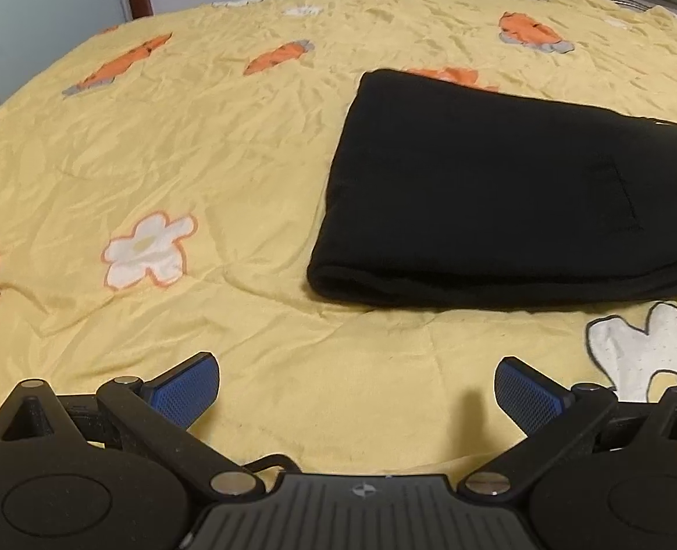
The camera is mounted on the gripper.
Operator: How far away does the point at (650, 311) sit from the point where this was shot? In m, please. Tell me briefly.
Robot: Looks like 0.182 m.
Operator: What's the camera's distance to the point at (149, 188)? In m, please. Tell me briefly.
Robot: I'd estimate 0.277 m.
Operator: Need depth of the point at (110, 347) from the camera. In m, please. Tell me briefly.
Robot: Roughly 0.187 m.
Operator: Tell me the distance between the camera and the point at (202, 38). In m, please. Tell me briefly.
Robot: That's 0.525 m.
Operator: What's the camera-distance offset of the point at (143, 70) beyond the point at (470, 393)? In m, please. Tell me briefly.
Robot: The point at (143, 70) is 0.294 m farther back.
Operator: depth from camera for the point at (88, 424)
In m, please. Tell me briefly.
Robot: That's 0.088 m.
Operator: If you measured straight from the point at (88, 424) to the point at (470, 393) with a ruler, what would you get? In m, please. Tell me briefly.
Robot: They're about 0.137 m apart.
